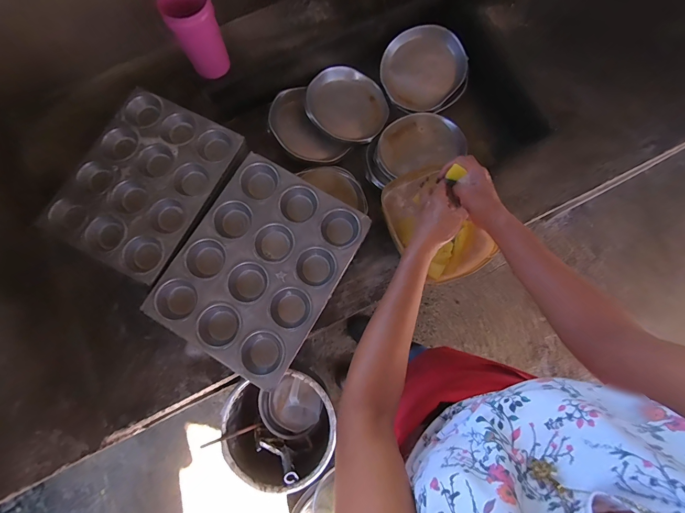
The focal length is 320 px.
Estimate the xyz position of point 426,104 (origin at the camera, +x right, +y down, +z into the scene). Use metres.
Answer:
(0.210, -0.378, 0.792)

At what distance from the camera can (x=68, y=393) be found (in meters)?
0.51

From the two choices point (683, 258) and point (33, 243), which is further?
point (683, 258)

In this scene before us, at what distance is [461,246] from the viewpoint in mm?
557

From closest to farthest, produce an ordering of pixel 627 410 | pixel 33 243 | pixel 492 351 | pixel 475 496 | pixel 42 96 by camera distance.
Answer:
pixel 475 496 → pixel 627 410 → pixel 33 243 → pixel 42 96 → pixel 492 351

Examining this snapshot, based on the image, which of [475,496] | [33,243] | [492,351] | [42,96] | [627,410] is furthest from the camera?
[492,351]

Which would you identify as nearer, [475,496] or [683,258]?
[475,496]

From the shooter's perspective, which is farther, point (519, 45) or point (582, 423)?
point (519, 45)

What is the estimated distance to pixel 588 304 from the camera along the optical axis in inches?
15.18

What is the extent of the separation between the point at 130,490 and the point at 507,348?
160.9cm

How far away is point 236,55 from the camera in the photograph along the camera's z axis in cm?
70.7

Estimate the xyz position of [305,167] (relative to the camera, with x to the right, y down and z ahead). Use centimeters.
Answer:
(-8.7, -20.9, 75.0)

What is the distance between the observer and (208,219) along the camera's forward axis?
0.57m

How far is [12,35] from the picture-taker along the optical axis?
0.59 m

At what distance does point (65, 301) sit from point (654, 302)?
6.409 ft

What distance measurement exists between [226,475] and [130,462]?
0.39 metres

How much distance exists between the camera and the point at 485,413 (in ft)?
0.81

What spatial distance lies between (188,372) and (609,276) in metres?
1.64

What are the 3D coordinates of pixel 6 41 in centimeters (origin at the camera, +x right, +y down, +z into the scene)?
(-62.0, -39.6, 58.7)

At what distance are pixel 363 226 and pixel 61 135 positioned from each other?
706mm

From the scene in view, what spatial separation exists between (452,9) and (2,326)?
1.05 m

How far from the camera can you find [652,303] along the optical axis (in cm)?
132.8

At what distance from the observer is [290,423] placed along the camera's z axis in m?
1.09
